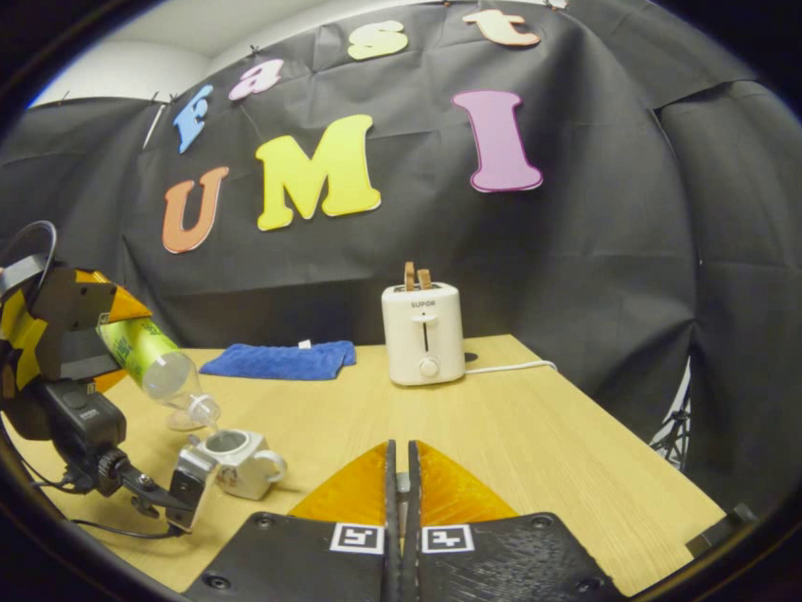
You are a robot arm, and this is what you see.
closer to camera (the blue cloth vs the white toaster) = white toaster
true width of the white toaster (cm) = 12.3
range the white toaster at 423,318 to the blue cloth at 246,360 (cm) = 44.0
